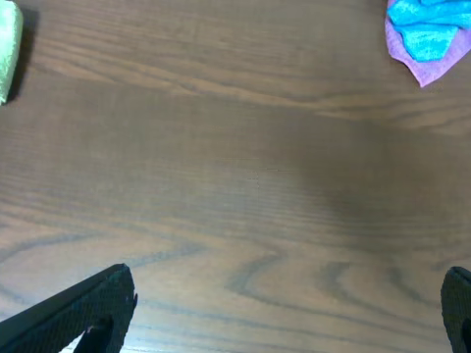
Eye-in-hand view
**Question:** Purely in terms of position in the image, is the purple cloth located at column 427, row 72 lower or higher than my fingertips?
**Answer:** In the image, the purple cloth located at column 427, row 72 appears higher than the fingertips.

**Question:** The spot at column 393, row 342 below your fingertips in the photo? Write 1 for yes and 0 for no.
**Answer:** 1.

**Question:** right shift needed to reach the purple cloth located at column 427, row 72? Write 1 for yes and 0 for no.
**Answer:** 1

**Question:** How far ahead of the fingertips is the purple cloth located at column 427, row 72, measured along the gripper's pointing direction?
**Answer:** I'd say 16 inches.

